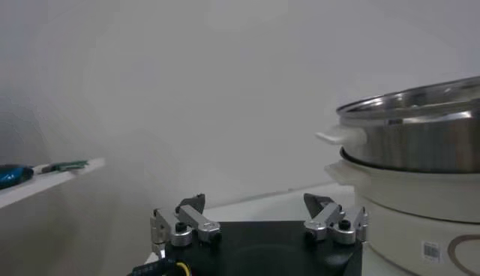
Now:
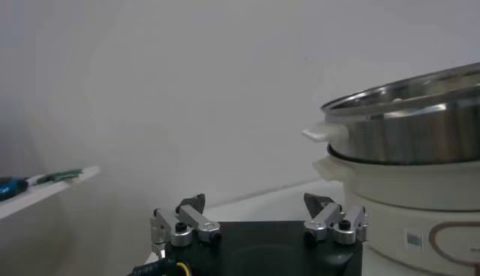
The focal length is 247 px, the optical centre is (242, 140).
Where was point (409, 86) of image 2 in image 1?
[427, 93]
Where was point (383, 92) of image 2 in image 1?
[400, 98]
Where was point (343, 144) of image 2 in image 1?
[358, 148]
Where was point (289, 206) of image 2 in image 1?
[294, 208]
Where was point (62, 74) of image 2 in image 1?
[73, 65]
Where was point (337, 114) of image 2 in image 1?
[354, 117]
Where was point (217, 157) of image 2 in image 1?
[223, 156]
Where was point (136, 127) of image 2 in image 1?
[143, 121]
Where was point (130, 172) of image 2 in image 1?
[135, 167]
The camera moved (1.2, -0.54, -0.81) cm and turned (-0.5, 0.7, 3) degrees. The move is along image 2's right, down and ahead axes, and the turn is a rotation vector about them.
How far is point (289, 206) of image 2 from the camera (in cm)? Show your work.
Match in image 1: (294, 208)
Lens distortion: small
Without the rotation = (294, 208) rotated by (0.5, -0.7, -3) degrees = (294, 203)
Parallax in x = 294 - 289 = 5 px, too small to triangulate
Depth: about 57.9 cm
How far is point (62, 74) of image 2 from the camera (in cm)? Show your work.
Match in image 1: (73, 65)
Lens distortion: small
Without the rotation = (73, 65) rotated by (0.5, -0.7, -3) degrees = (64, 71)
Parallax in y = 71 - 74 = -3 px, too small to triangulate
Depth: about 64.5 cm
